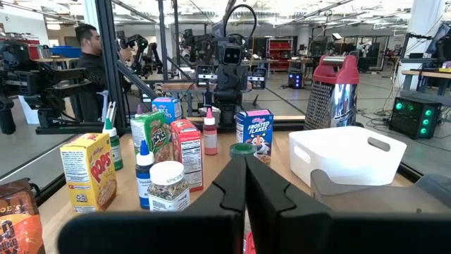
Question: In a mirror-image copy of this photo, is the blue-capped bottle @ <144, 157> to the right or left of the brown packet @ <21, 226>?
a: right
b: left
Answer: b

Question: From the camera's view, a person staring at the blue-capped bottle @ <144, 157> hears 'look at the brown packet @ <21, 226>'. Which way do they turn, right or left?
a: right
b: left
Answer: b

Question: Is it correct to say that the brown packet @ <21, 226> sits farther from the camera than the blue-capped bottle @ <144, 157>?
a: yes
b: no
Answer: b

Question: Which statement about distance from the camera is false: the brown packet @ <21, 226> is nearer or the blue-capped bottle @ <144, 157> is nearer?
a: the blue-capped bottle is nearer
b: the brown packet is nearer
Answer: a

